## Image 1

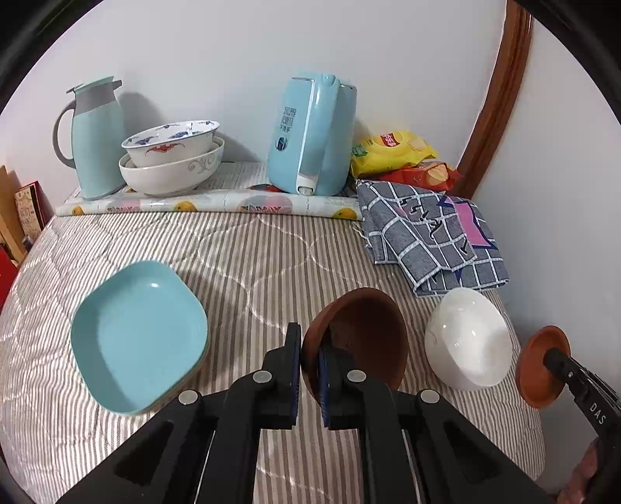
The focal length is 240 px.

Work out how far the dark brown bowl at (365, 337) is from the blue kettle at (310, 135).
24.3cm.
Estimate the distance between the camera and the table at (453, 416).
5.0cm.
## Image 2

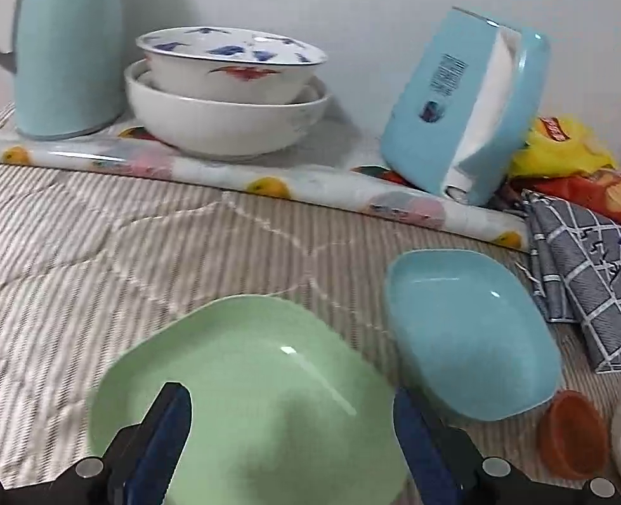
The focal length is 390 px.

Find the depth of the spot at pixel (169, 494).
15.7cm.
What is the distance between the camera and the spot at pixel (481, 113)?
32.1cm.
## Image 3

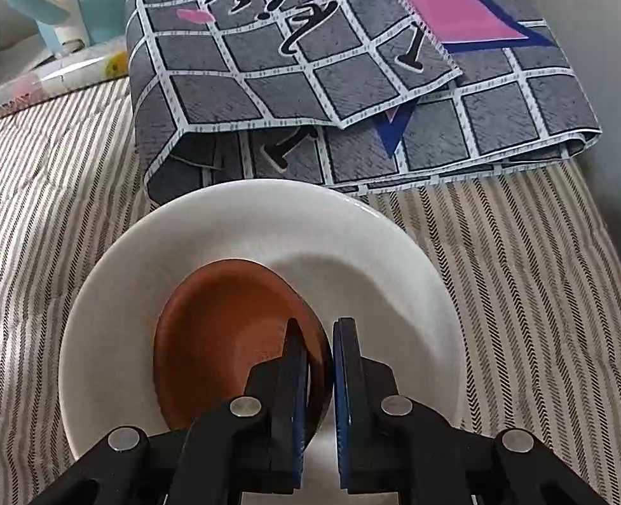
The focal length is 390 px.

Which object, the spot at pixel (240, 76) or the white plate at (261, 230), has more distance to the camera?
The spot at pixel (240, 76).
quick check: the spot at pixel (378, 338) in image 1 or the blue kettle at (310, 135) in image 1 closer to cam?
The spot at pixel (378, 338) in image 1.
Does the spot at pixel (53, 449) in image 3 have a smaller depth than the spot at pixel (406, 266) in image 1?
Yes.
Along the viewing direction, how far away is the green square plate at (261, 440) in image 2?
18.9cm.
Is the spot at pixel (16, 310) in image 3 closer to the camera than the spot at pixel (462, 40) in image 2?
Yes.
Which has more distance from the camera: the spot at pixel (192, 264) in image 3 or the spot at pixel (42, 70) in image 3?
The spot at pixel (42, 70) in image 3.
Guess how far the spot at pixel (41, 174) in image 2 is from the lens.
29.7cm.
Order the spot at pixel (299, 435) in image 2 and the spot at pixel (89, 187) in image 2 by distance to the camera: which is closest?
The spot at pixel (299, 435) in image 2.
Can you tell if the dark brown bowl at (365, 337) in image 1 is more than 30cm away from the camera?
No.
